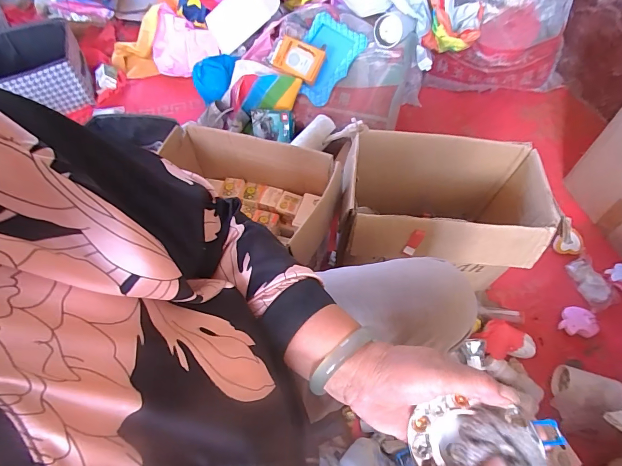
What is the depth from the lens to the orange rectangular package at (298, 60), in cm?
102.8
